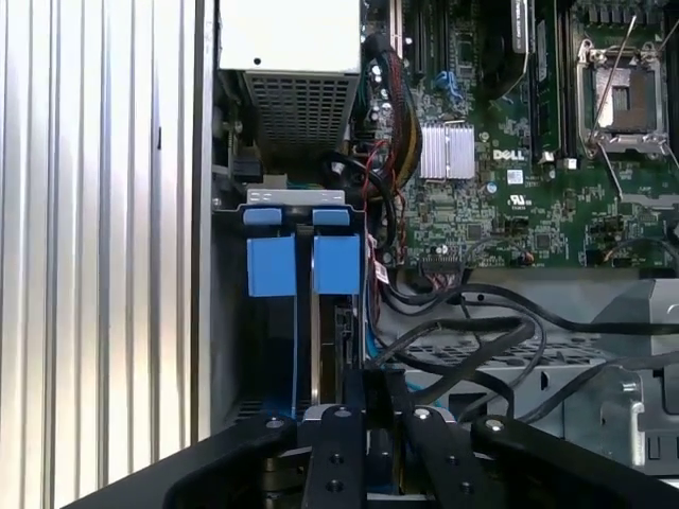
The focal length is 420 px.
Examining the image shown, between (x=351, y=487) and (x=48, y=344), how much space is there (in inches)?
12.85

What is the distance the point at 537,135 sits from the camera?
33.7 cm

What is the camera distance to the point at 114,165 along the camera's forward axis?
331mm

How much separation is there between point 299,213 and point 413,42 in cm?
22.3

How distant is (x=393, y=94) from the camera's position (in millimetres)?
265

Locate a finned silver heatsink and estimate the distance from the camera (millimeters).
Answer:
(446, 152), 331 millimeters

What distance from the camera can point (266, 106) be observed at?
8.51 inches

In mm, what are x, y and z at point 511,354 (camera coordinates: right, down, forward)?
(121, 66, 293)

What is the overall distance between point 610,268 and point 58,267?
1.471 feet

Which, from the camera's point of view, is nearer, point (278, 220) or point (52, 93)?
point (278, 220)

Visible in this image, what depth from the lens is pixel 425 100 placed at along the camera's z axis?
336 millimetres

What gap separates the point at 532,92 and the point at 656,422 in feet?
0.836

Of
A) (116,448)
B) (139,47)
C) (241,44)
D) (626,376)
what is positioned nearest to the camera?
(241,44)

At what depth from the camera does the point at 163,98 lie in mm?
340

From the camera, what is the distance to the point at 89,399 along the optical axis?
12.51 inches

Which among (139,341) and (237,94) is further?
(139,341)

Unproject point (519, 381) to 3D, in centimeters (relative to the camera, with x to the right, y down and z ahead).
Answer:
(10.9, 7.3, 25.2)

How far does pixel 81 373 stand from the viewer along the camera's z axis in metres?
0.318
